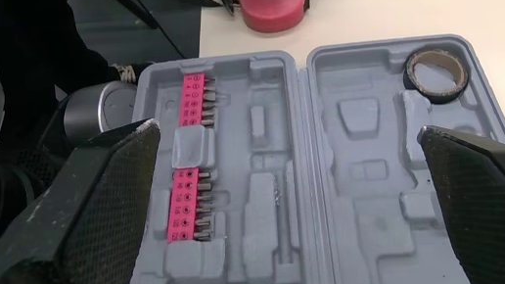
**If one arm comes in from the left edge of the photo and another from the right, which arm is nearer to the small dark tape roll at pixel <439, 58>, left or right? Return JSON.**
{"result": "right"}

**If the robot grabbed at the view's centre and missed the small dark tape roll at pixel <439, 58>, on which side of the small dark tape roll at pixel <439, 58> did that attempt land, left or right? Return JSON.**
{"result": "left"}

